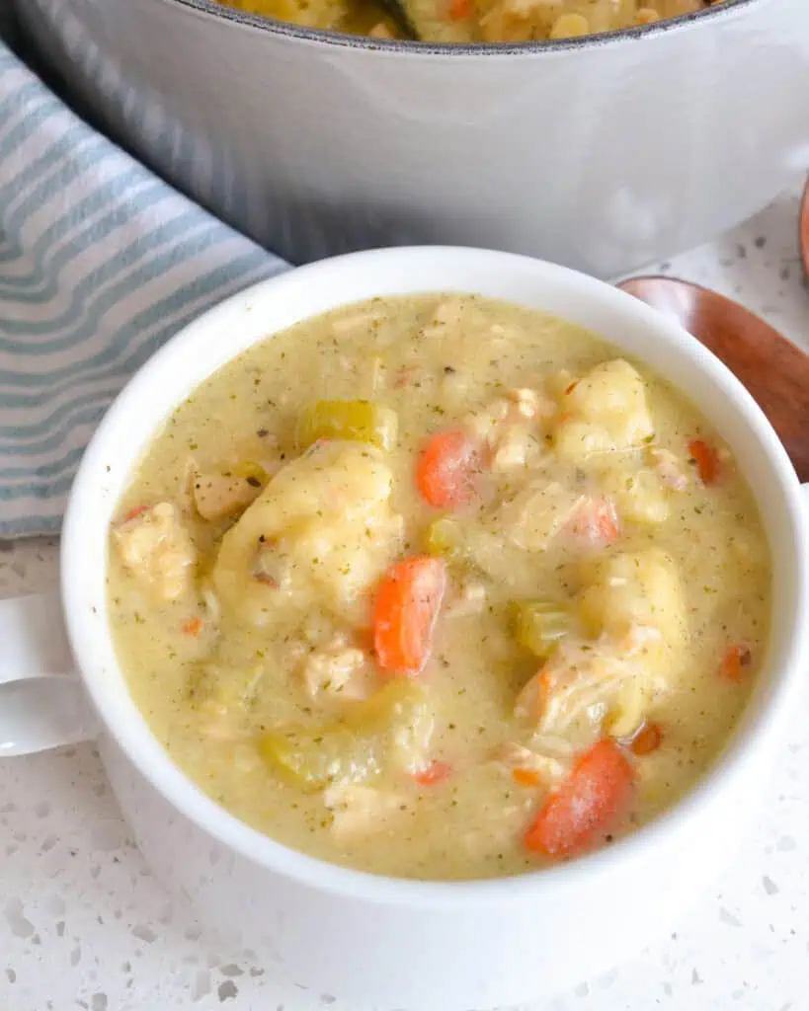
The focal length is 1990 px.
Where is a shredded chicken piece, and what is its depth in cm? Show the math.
Pixel: (587, 692)
Edges: (515, 707), (656, 680)
Size in the image = √((656 − 515)² + (707 − 680)²) = 144 px
Physical size ≈ 2.3 cm
Distance from the camera = focal length × physical size ÷ size in the image = 1990 × 2.3 ÷ 144 = 31.8 cm
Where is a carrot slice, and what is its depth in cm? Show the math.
Pixel: (583, 802)
Edges: (542, 853), (623, 752)
Size in the image = √((623 − 542)² + (853 − 752)²) = 129 px
Physical size ≈ 2.1 cm
Distance from the camera = focal length × physical size ÷ size in the image = 1990 × 2.1 ÷ 129 = 32.4 cm
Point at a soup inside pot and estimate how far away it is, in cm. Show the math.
Pixel: (438, 587)
Edges: (110, 567), (767, 613)
Size in the image = √((767 − 110)² + (613 − 567)²) = 659 px
Physical size ≈ 11.2 cm
Distance from the camera = focal length × physical size ÷ size in the image = 1990 × 11.2 ÷ 659 = 33.8 cm
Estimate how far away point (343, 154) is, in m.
0.389
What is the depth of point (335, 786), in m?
0.316
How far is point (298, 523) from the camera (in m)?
0.341
